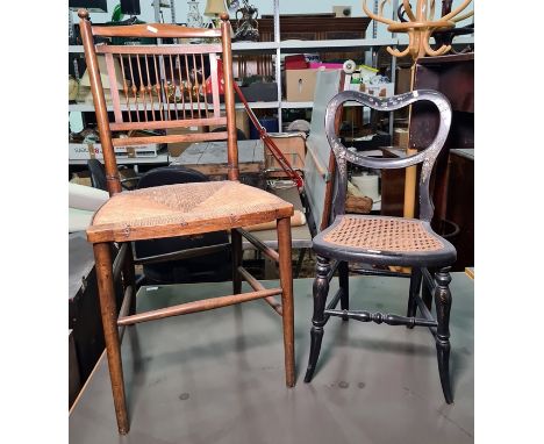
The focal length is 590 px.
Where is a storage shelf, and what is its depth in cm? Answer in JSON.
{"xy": [299, 44], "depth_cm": 276.7}
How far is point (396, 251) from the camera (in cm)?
117.9
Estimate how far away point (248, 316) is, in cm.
157.2
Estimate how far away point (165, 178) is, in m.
1.588
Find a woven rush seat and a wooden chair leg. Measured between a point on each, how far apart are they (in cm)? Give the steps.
Woven rush seat: at (183, 210), depth ~ 121.1 cm
Wooden chair leg: at (112, 331), depth ~ 114.4 cm
Difference in the image plane ~ 26.6 cm
Depth difference = 121.1 - 114.4 = 6.7 cm
Distance = sqrt(difference in the image plane**2 + depth difference**2) = sqrt(26.6**2 + 6.7**2) = 27.4 cm
